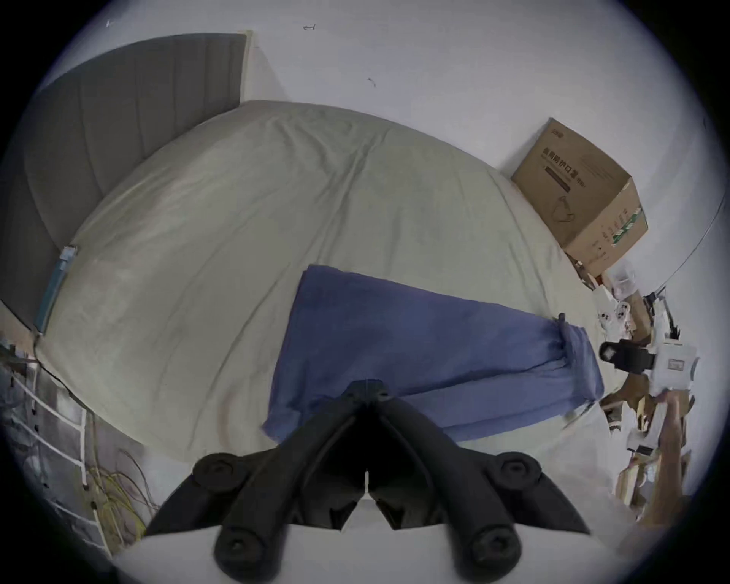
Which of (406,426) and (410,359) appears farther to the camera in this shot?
(410,359)

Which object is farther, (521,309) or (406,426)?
(521,309)

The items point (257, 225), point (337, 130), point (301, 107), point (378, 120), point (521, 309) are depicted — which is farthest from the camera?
point (378, 120)

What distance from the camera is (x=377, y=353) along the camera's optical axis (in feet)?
0.694

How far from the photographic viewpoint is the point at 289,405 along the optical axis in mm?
163

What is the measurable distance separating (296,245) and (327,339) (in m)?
0.127

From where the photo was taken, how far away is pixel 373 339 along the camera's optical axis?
217mm

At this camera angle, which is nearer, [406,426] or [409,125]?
[406,426]

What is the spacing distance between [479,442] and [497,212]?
0.588 m

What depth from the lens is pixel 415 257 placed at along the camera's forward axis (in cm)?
30.6

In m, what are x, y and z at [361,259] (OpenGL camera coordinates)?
(-0.005, 0.043, -0.274)

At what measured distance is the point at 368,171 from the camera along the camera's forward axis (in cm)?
41.4

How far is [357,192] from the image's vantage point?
355 mm

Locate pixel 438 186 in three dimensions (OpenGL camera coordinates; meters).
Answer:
(0.183, 0.267, -0.478)

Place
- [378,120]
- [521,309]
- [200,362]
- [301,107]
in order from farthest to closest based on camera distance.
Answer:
[378,120], [301,107], [521,309], [200,362]

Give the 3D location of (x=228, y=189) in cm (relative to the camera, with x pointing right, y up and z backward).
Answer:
(-22.1, 16.7, -27.8)

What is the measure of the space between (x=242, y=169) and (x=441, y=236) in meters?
0.384

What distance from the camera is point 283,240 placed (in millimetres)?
255

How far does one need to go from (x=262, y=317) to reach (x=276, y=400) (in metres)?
0.081

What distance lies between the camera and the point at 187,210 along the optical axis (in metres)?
0.236

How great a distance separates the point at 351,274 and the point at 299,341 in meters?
0.101

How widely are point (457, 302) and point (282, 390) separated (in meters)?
0.236

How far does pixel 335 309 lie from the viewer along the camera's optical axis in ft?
0.736
